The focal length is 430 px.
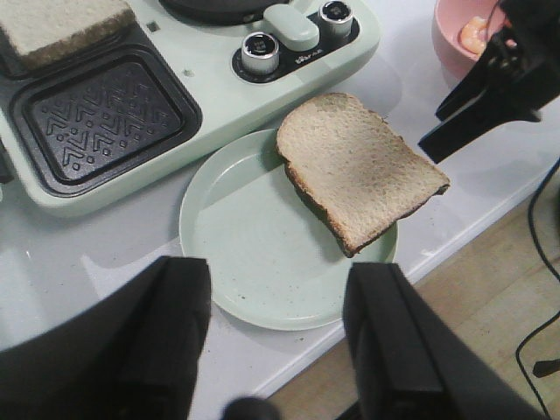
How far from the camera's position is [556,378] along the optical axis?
3.474 feet

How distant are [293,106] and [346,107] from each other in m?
0.05

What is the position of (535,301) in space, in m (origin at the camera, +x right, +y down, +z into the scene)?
(0.676, 0.295, 1.149)

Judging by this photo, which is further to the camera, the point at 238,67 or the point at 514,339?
the point at 514,339

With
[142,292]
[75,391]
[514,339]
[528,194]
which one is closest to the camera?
[75,391]

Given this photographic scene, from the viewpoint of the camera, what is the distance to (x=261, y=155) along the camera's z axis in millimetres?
409

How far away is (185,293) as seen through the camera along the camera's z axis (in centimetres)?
9.8

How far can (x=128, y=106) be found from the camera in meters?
0.37

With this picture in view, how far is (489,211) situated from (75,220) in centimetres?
37.2

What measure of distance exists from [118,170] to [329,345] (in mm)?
214

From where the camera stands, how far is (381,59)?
1.575 feet

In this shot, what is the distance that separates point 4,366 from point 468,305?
122.8 centimetres

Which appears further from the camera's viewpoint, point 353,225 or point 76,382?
point 353,225

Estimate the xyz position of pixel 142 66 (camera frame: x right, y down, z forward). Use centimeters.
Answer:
(-12.5, -11.1, 38.9)

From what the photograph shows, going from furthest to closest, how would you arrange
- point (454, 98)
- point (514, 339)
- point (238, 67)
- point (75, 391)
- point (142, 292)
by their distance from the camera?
point (514, 339)
point (238, 67)
point (454, 98)
point (142, 292)
point (75, 391)

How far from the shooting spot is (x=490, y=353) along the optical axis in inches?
42.60

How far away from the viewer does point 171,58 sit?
0.39 metres

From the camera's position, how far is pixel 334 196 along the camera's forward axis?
0.36 m

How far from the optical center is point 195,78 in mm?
381

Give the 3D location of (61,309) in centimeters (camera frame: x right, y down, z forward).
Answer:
(-17.3, 9.4, 34.2)

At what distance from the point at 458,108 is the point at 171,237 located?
10.27 inches

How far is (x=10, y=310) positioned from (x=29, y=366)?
1.086 feet
